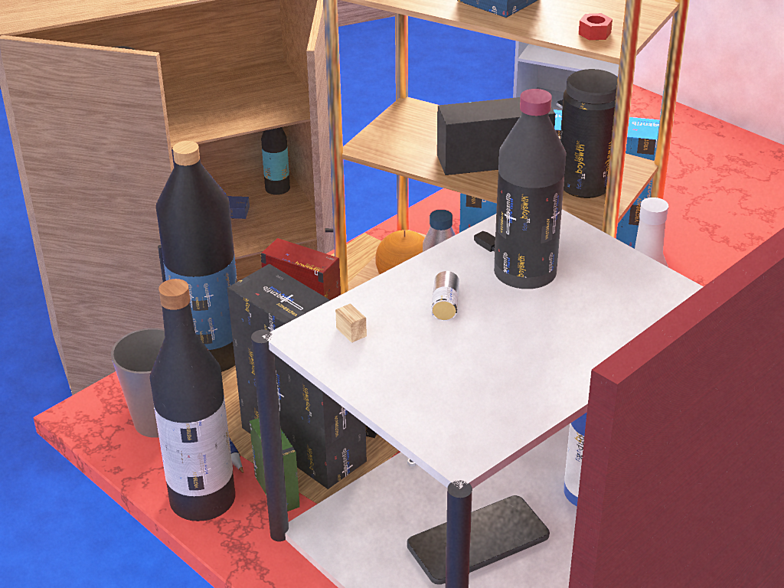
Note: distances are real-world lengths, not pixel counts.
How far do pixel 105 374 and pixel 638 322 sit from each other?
71.12 inches

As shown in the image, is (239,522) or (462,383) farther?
(239,522)

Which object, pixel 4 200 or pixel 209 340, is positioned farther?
pixel 4 200

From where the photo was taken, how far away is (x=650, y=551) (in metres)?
0.960

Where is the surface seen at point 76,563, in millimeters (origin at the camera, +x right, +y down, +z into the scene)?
(-631, 540, 2623)

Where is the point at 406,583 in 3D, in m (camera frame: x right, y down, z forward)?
(0.015, 0.307, 1.395)

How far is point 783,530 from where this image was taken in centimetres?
117.7

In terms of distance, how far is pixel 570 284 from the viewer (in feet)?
4.462

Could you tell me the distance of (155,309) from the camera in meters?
2.727

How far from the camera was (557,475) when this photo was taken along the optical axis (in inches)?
59.87

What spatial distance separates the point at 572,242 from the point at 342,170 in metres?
0.393

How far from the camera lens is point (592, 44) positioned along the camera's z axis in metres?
1.437

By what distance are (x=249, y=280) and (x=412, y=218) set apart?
1.749ft

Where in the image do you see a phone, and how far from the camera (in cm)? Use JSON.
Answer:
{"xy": [488, 538], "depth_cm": 143.3}

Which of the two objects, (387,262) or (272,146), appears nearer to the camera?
(387,262)

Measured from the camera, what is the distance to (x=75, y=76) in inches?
95.63

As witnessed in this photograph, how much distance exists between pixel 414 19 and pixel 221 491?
11.069 ft

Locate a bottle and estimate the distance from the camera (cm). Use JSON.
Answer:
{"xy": [530, 197], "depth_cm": 128.7}

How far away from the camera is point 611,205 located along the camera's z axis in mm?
1508
